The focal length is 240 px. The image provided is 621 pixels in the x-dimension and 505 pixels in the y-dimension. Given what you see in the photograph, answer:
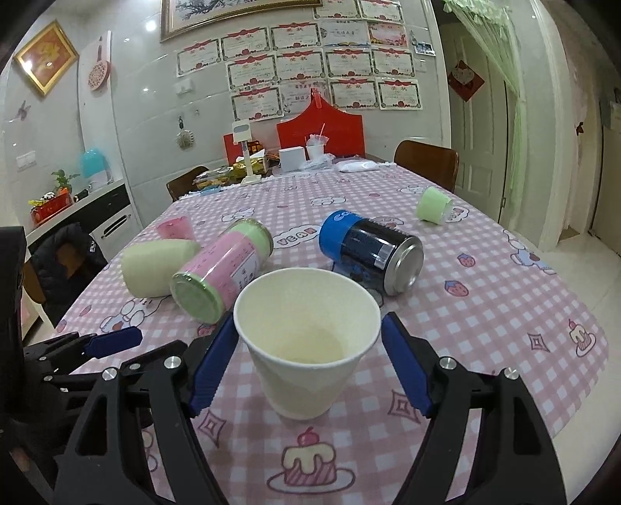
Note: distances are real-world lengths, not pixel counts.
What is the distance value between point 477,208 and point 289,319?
2506mm

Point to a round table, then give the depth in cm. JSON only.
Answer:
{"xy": [505, 311], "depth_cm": 18.8}

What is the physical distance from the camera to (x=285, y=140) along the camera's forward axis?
107.5cm

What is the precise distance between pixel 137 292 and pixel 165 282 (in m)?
0.05

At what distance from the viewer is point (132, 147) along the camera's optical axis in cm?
113.1

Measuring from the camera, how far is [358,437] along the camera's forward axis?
126 millimetres

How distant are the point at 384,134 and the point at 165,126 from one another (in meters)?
1.31

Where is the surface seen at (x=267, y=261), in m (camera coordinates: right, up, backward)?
(-0.060, -0.010, -0.343)

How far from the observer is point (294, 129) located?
1029mm

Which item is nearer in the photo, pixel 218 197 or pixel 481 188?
pixel 218 197

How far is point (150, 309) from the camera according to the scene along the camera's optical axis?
270mm

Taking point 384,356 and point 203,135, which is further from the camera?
point 203,135

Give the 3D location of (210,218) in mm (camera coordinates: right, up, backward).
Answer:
(-240, 88, -550)

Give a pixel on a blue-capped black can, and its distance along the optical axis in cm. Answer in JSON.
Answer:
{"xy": [373, 252], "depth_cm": 22.7}

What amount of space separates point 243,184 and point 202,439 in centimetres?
79.5

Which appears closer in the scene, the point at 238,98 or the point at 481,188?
the point at 238,98

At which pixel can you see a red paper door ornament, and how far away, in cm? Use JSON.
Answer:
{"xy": [465, 80], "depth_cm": 140.1}

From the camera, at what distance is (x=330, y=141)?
105.8cm

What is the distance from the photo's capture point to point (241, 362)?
0.20 metres

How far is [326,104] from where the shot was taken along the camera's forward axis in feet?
3.16

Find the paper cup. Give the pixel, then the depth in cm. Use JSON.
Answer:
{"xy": [306, 342], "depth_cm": 15.1}

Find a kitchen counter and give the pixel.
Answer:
(92, 199)
